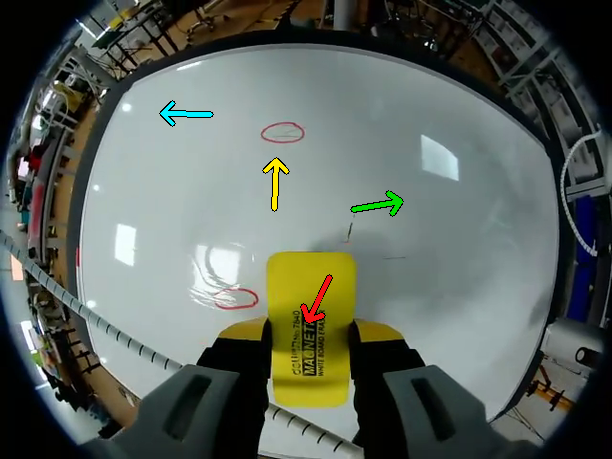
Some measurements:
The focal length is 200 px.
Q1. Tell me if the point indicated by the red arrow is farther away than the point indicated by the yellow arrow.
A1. nope

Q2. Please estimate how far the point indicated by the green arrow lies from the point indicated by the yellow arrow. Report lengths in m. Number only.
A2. 0.117

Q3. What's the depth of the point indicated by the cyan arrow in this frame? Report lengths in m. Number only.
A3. 0.182

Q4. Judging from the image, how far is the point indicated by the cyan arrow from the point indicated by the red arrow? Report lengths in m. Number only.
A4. 0.303

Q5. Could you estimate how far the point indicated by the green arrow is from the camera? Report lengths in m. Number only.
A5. 0.165

